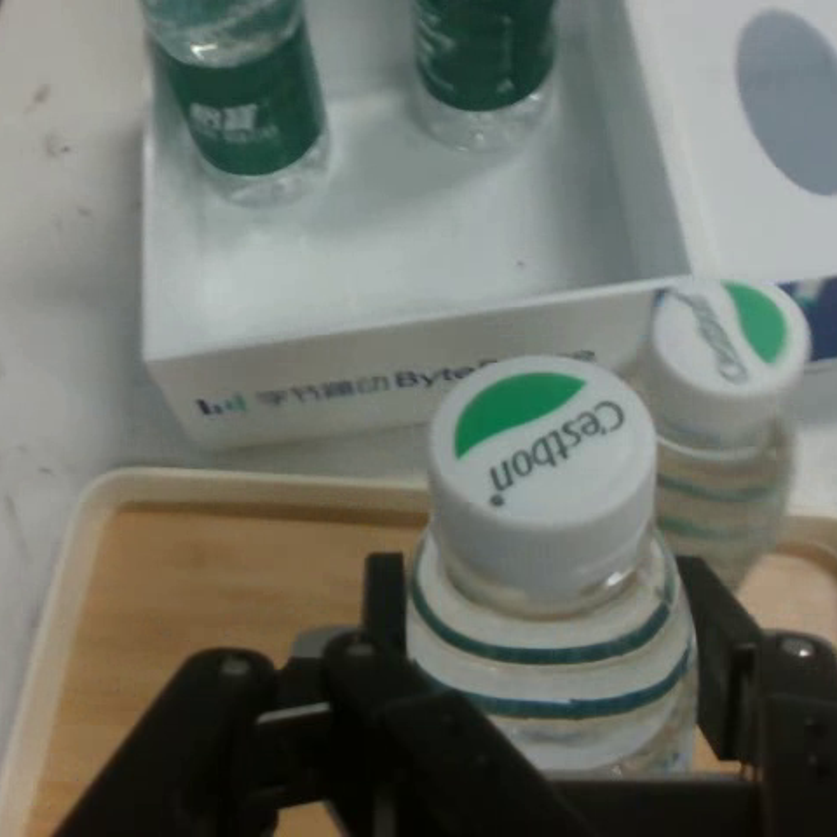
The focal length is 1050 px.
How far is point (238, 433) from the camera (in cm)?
42.2
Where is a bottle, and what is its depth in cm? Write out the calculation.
Pixel: (236, 60)
Endpoints: (182, 108), (317, 79)
Size in pixels = √((317 - 182)² + (108 - 79)²) = 138 px
True size ≈ 5.6 cm
Distance from the camera = focal length × true size / size in pixels = 1050 × 5.6 / 138 = 42.6 cm
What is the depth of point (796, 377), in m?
0.218
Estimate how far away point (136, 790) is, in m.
0.106
